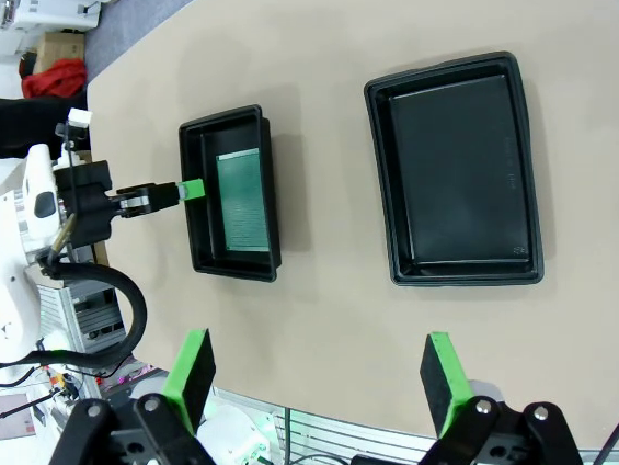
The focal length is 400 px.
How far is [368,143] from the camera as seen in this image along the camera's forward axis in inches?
14.99

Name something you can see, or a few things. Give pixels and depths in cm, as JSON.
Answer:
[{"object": "BCB", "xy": [239, 214], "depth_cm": 47.2}]

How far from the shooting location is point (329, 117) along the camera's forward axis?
401 mm

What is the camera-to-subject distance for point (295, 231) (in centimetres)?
45.2

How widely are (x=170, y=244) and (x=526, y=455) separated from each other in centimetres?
59.0

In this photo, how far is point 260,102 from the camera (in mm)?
448

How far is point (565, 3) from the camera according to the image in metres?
0.244

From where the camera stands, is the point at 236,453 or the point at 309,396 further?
the point at 236,453

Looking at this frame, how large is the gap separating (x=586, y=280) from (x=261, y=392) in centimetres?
45.2

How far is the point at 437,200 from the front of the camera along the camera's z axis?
350 mm

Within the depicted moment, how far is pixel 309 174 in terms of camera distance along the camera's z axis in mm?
428

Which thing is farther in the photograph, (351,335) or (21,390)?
(21,390)

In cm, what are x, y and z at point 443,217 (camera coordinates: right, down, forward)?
(12.4, -1.4, 35.0)

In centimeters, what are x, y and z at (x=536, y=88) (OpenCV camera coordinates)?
(19.3, -12.3, 27.9)

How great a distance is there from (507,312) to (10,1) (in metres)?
2.993

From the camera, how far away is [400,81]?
12.69 inches

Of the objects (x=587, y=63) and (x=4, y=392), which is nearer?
(x=587, y=63)

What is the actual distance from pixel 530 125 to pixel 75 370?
6.005ft
